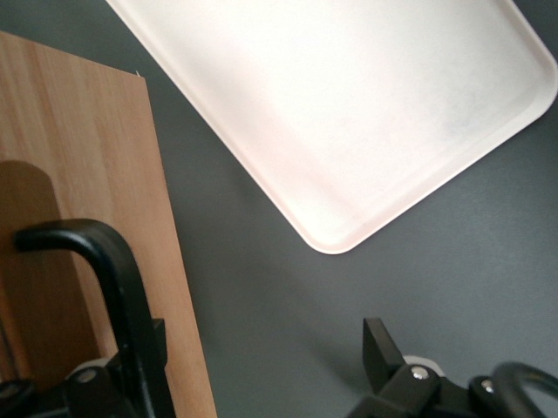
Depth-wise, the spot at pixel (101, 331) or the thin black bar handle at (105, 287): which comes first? The thin black bar handle at (105, 287) sits closer.
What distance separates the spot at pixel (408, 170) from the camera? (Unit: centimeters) Looks like 32.7 cm.
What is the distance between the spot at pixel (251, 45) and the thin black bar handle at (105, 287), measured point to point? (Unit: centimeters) 28.7 cm
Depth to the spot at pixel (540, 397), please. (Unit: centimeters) I'd say 36.1 cm.
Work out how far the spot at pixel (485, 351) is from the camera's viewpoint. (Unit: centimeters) Approximately 35.9 cm.
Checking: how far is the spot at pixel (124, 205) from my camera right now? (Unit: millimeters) About 171 mm.
